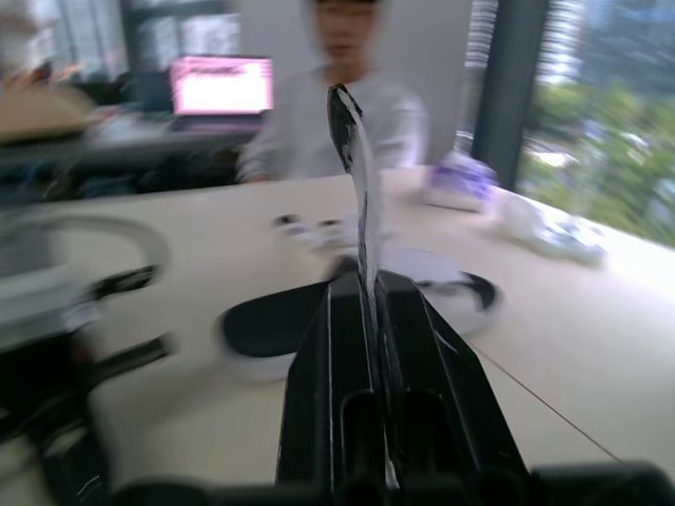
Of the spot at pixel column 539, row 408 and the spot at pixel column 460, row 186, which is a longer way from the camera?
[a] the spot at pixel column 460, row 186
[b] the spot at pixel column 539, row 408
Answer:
a
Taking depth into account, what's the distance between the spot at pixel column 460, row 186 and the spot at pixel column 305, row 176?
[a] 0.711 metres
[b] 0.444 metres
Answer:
b
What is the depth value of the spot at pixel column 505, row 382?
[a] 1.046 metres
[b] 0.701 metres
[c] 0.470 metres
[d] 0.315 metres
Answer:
d
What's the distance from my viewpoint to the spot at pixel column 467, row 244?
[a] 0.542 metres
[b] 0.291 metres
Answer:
a
